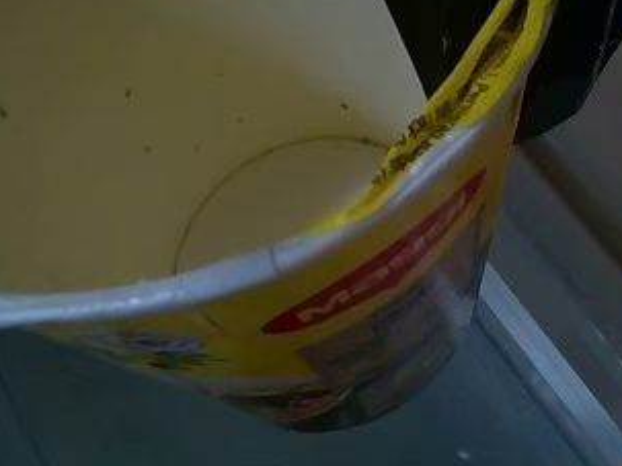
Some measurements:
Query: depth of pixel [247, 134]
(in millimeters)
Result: 158 mm
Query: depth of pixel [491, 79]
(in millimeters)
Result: 60 mm
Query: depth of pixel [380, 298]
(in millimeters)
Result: 71 mm
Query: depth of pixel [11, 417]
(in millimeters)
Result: 472 mm
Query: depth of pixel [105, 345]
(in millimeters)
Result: 69 mm
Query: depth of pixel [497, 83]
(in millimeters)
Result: 60 mm
